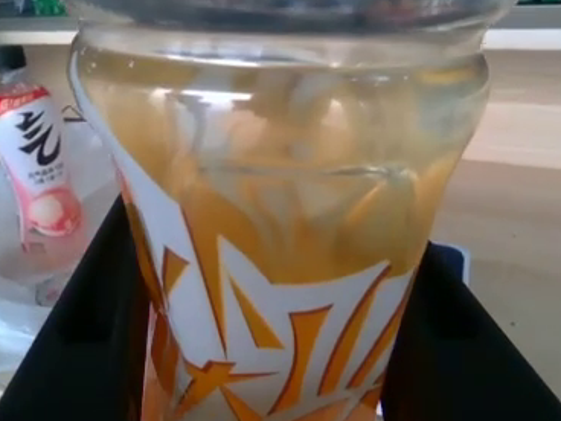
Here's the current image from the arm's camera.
Find the distance between point 298,314 and point 20,116. (in m) 0.401
Find the distance between point 412,330 and point 153,144. (in m) 0.053
Find the distance between point 153,171 and point 195,374. (in m) 0.037
From the camera, how far is point 298,314? (in m) 0.080
From the viewpoint of this shot, is point 195,374 under 0.11 m away? (yes/no) Yes
